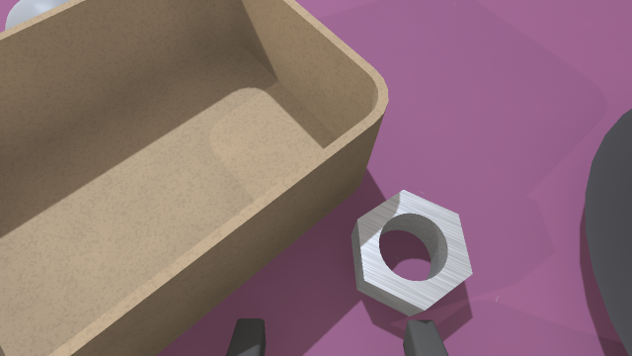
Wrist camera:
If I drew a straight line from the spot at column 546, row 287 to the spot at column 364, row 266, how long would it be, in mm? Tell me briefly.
roughly 79 millimetres
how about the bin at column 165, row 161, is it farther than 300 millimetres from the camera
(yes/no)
No
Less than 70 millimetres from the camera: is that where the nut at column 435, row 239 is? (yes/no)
No
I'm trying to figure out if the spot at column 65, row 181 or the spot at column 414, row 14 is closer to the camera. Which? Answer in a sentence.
The spot at column 65, row 181 is nearer.
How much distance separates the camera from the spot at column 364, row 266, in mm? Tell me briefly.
133 millimetres from the camera.
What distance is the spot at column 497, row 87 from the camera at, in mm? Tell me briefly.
About 195 millimetres.
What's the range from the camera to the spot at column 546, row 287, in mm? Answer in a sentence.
Its depth is about 152 millimetres.
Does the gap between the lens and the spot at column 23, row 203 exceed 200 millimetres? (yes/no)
No
